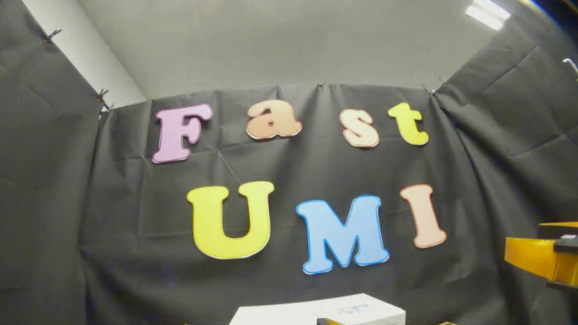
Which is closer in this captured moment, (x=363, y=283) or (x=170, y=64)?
(x=363, y=283)

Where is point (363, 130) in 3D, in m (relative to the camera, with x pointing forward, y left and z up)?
(1.275, -0.384, 0.194)

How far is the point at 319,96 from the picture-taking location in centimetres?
139.5

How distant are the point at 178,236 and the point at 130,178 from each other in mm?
415

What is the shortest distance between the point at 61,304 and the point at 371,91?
194.7 cm

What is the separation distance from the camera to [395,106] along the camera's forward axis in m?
1.425

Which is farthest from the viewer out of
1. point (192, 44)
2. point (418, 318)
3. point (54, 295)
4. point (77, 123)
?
point (192, 44)

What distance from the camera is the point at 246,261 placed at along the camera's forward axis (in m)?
0.882

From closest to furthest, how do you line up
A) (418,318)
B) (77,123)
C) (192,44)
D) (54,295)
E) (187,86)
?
(54,295) < (418,318) < (77,123) < (192,44) < (187,86)

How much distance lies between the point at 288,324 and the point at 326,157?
0.833 metres

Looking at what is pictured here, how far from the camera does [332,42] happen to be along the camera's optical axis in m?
2.381

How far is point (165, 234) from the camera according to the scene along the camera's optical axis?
0.883 meters

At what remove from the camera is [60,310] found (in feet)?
1.580

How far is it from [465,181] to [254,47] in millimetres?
2303

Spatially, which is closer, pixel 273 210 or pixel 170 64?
pixel 273 210

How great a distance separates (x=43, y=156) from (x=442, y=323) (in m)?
1.880

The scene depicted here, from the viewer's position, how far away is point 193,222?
93.1cm

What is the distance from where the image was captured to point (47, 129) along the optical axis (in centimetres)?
72.8

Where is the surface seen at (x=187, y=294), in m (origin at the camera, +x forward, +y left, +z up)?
(0.773, 0.369, -0.547)

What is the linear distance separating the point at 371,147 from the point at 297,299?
0.868m

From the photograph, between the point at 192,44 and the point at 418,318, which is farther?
the point at 192,44

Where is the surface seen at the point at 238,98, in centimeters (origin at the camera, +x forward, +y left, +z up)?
(135.4, 26.0, 41.0)

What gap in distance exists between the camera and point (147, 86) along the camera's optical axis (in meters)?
2.659
